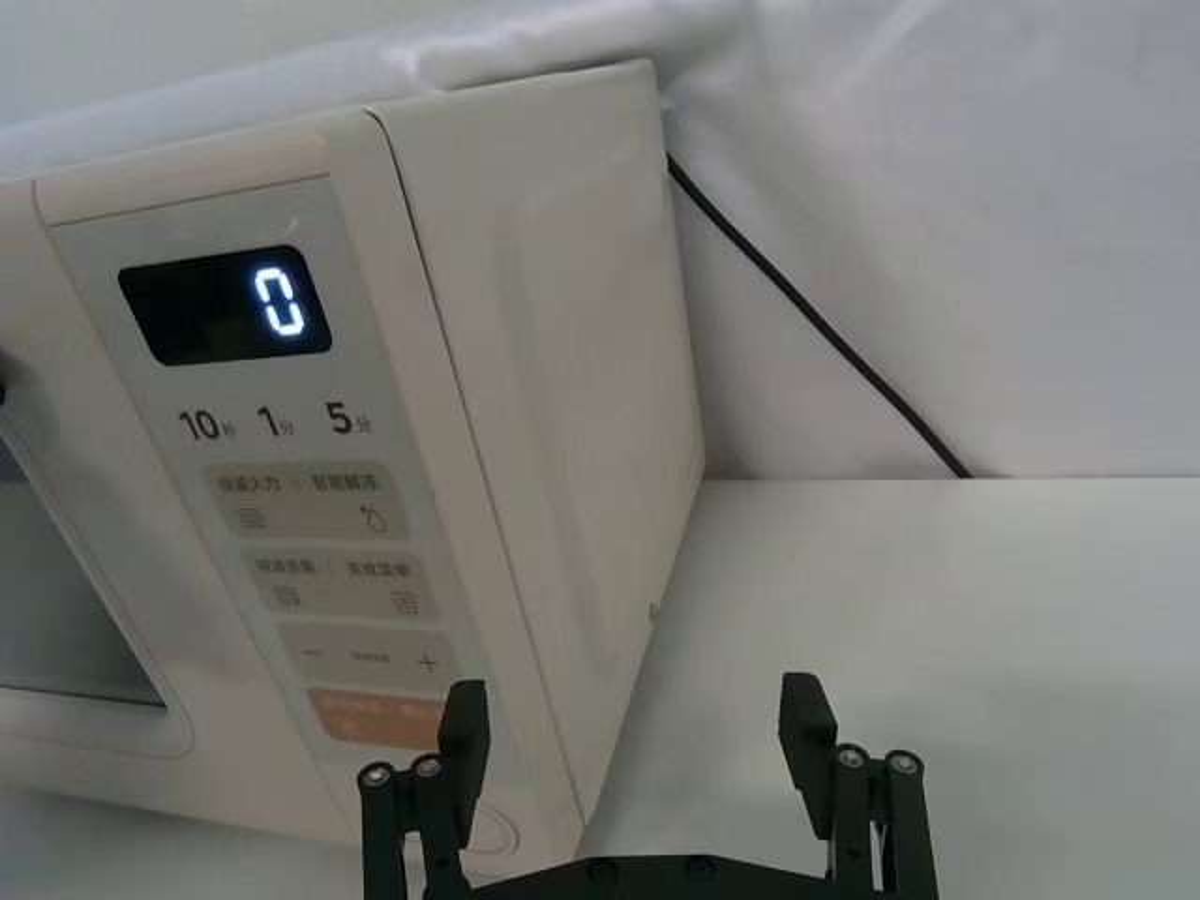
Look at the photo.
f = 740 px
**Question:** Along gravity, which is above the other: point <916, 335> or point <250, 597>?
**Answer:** point <250, 597>

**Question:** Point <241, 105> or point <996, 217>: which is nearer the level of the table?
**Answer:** point <996, 217>

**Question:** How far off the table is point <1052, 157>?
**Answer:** 18.4 centimetres

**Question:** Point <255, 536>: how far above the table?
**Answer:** 15.8 centimetres

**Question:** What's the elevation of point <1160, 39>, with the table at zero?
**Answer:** 22.5 centimetres

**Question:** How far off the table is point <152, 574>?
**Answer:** 14.3 centimetres

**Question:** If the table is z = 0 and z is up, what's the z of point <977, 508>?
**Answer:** 0.0 centimetres

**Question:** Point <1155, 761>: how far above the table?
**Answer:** 0.0 centimetres

